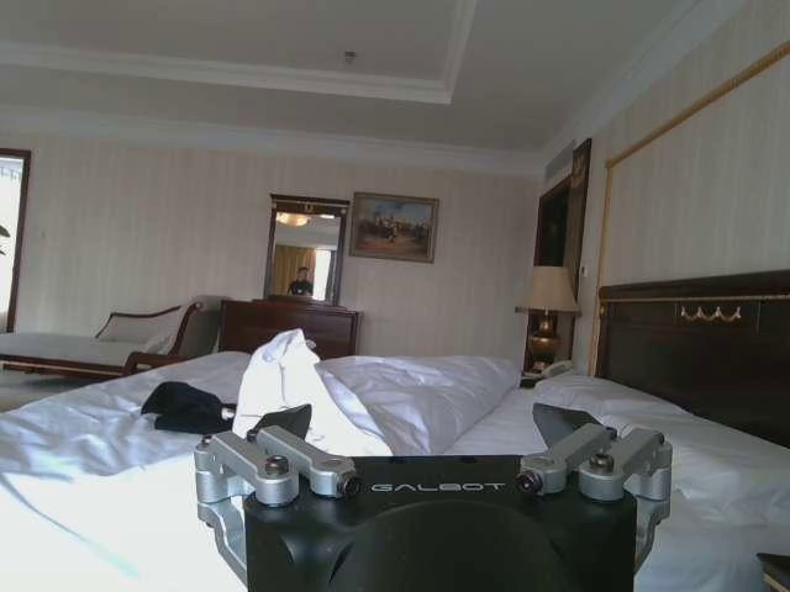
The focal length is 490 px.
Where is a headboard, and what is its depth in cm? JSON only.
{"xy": [700, 344], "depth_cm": 187.4}
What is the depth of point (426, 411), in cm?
129.5
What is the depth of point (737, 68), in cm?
186.4
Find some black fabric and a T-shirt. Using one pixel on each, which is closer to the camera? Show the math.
Black fabric: at (185, 407), depth ≈ 124.7 cm
T-shirt: at (300, 286), depth ≈ 447.3 cm
Depths: 124.7 < 447.3
Closer to the camera: black fabric
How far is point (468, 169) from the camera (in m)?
4.508
